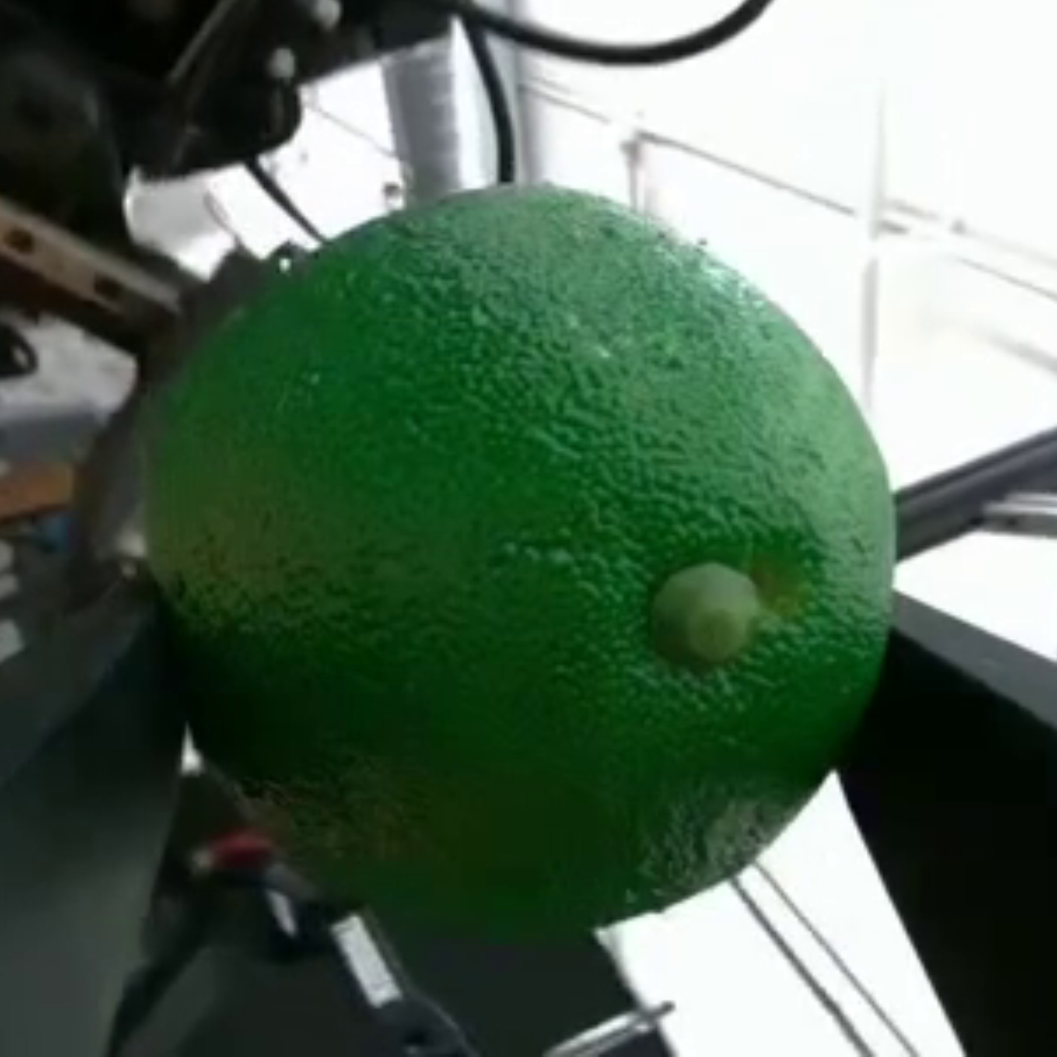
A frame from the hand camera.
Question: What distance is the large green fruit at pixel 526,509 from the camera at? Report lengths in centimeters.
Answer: Maybe 8 centimeters.

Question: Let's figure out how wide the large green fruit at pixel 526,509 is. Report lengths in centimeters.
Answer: Approximately 6 centimeters.

